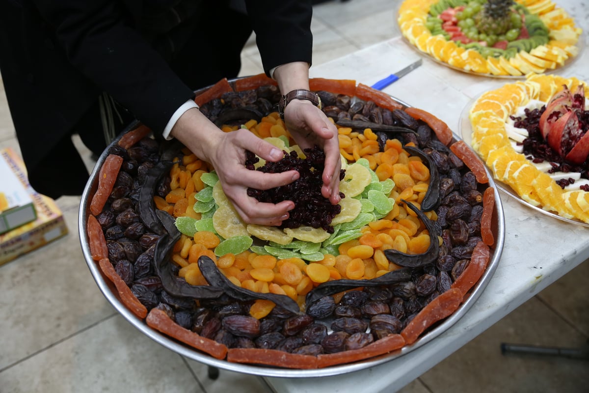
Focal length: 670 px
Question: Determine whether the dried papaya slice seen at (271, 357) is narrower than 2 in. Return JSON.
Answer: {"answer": true}

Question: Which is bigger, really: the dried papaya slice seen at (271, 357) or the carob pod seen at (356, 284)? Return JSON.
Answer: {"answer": "carob pod"}

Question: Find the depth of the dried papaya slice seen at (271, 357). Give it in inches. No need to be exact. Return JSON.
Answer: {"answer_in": 33}

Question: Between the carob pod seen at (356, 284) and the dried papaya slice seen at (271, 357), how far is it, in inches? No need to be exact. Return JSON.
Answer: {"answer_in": 6}

